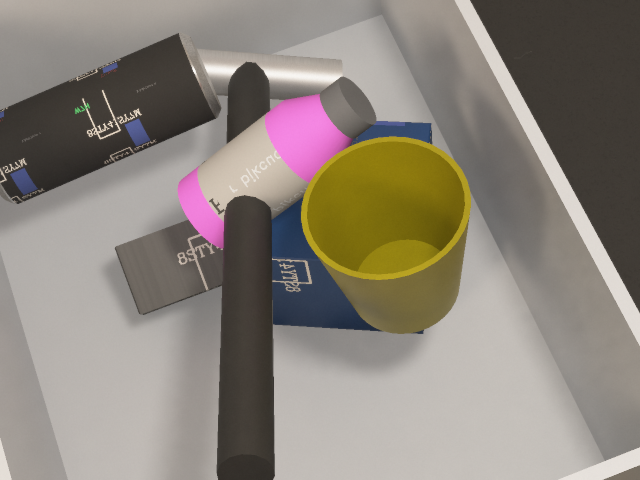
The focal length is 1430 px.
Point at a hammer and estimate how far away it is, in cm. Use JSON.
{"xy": [252, 262], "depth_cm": 70.2}
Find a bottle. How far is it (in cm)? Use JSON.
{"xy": [275, 155], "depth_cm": 73.3}
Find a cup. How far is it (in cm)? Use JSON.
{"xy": [391, 230], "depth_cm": 75.8}
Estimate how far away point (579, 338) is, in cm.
74.9
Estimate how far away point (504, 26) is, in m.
0.94
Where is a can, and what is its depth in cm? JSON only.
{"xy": [103, 117], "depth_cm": 79.3}
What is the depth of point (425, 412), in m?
0.82
